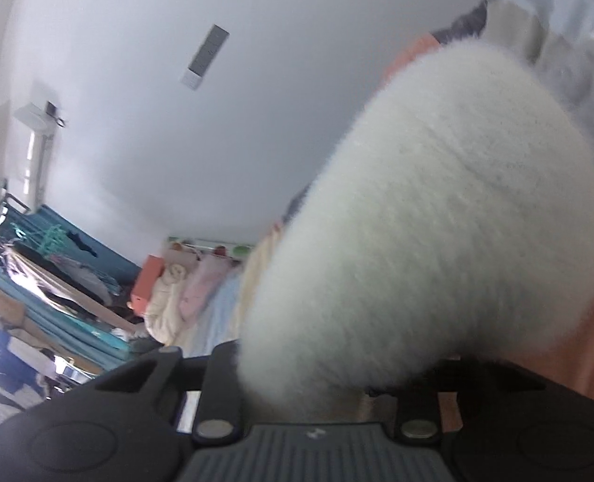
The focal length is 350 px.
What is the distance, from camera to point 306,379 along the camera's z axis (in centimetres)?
7.2

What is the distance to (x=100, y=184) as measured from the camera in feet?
5.980

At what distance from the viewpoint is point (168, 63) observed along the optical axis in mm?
1413

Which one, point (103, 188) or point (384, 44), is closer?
point (384, 44)

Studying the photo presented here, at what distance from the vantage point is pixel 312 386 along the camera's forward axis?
7.2 centimetres

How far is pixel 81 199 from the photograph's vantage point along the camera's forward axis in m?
1.889

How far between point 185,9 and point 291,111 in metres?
0.723

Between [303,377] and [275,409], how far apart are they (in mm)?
11

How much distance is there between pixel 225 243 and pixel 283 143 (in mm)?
723

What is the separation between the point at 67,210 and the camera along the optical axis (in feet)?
6.362

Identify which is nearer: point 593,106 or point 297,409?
point 297,409

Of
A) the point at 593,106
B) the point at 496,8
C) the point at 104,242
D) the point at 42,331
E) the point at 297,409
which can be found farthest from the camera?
the point at 104,242

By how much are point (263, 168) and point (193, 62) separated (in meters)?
0.656

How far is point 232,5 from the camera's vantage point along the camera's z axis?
1.268m

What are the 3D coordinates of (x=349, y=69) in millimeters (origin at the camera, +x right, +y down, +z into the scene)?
(233, -793, 1453)

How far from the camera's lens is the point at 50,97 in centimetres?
146.6

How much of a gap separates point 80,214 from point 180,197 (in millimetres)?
774

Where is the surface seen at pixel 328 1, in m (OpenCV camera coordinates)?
(0.123, -1.056, 1.265)

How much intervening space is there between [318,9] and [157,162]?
1126 mm

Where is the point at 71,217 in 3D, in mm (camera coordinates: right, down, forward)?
(-1513, -156, 1974)

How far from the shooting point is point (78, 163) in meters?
1.728

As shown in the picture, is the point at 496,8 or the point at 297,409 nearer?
the point at 297,409

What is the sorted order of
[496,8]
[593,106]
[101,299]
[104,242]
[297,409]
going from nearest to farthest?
[297,409], [593,106], [496,8], [101,299], [104,242]
